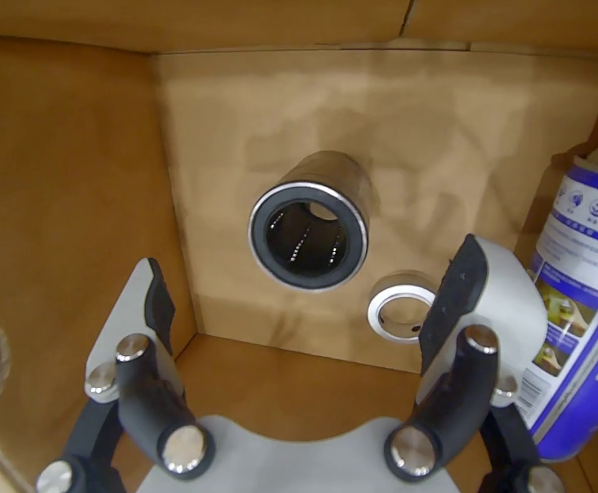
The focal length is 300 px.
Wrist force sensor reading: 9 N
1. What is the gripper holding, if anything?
Nothing
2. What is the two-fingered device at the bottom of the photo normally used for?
It is used to grasp and pick up objects.
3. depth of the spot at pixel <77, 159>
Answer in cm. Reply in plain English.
Close to 14.4 cm.
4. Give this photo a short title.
Gripper above parts in a box
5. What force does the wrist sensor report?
9 N
